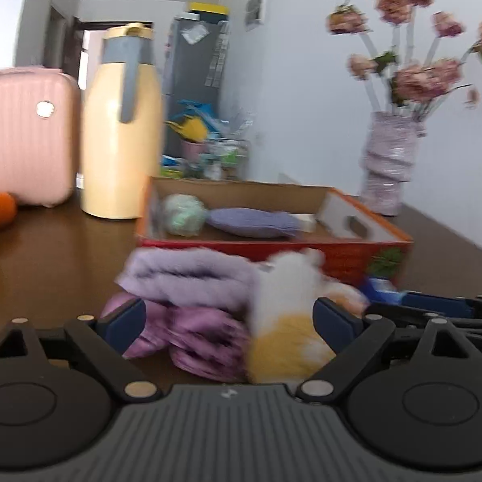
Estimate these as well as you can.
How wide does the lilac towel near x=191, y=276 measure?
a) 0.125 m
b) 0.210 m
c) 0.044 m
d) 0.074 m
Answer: c
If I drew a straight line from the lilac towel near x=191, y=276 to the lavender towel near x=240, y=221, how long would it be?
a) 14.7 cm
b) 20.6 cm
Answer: b
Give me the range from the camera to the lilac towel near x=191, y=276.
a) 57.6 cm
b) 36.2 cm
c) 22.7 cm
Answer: c
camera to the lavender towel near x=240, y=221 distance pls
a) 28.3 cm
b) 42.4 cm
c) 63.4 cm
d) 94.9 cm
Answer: b
